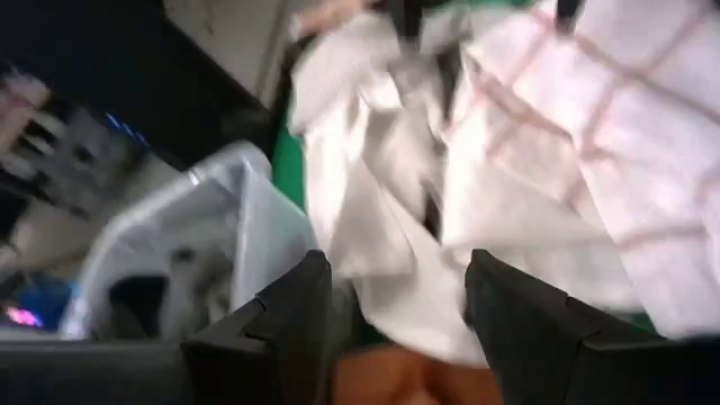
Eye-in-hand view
The spot at (257,278) sits 0.6 feet from the camera.
Between the spot at (127,154) and the spot at (363,198), the one that lies farther from the camera is the spot at (127,154).
In the depth comparison of the spot at (205,61) and the spot at (134,286), the closer one is the spot at (134,286).
The estimated distance from the spot at (127,154) to the spot at (363,198) is 11.9 feet.
Along the camera's viewing axis, the spot at (64,192) is 10.1 feet out.
The spot at (17,142) has a depth from the camera of 8.3 feet.
